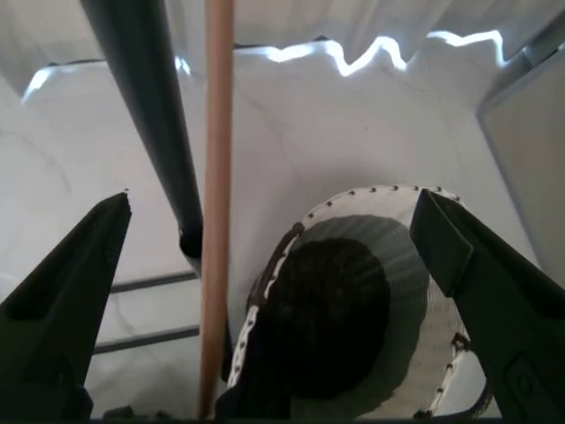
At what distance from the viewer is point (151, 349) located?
3.067 feet

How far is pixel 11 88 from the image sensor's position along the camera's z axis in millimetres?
1050

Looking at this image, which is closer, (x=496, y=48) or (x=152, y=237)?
(x=152, y=237)

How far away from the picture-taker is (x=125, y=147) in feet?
3.491

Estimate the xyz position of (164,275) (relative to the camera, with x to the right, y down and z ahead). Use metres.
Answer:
(-0.316, 0.168, 0.985)

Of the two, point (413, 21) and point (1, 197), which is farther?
point (413, 21)

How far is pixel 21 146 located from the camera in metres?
1.015

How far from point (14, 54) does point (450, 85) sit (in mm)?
1314

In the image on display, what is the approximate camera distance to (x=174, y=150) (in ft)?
0.534

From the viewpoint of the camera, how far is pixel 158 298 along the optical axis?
96.7 cm

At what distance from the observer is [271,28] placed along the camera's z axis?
1123 millimetres

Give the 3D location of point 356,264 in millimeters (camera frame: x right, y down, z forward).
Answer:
(178, 130, 964)

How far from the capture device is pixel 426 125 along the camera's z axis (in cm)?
124.5

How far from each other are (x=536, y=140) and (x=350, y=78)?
55.1cm

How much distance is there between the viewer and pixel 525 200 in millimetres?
1176

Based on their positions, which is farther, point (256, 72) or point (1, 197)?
point (256, 72)

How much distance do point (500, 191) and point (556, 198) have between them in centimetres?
15.1

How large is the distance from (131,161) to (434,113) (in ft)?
3.128

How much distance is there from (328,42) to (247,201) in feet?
1.937

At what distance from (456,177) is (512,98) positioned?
0.888 ft

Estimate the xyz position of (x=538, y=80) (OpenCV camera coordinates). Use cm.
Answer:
(69.1, -35.7, 109.9)
